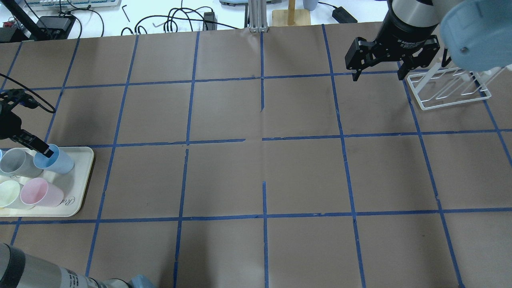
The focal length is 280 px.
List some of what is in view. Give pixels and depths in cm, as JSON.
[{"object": "wooden mug tree stand", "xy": [292, 16], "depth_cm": 114.9}, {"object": "aluminium frame post", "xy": [257, 9], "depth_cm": 97.2}, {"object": "white wire cup rack", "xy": [434, 89], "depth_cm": 91.9}, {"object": "blue cup on desk", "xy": [310, 5], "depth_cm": 117.7}, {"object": "black power adapter", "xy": [339, 14], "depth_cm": 116.2}]
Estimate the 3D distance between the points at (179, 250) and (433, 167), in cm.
76.1
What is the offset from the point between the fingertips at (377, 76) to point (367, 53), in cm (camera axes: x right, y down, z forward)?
-4.2, -2.9, -5.7
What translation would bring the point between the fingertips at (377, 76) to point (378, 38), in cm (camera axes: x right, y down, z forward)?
-4.5, -3.7, -11.0
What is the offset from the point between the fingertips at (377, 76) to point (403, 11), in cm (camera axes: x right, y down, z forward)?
-4.2, -4.8, -18.3
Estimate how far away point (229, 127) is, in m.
0.91
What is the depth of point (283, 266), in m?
0.72
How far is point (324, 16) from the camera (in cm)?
118.7
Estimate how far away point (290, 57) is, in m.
1.01
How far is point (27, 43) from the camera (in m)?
1.12
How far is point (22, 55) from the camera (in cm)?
109.6
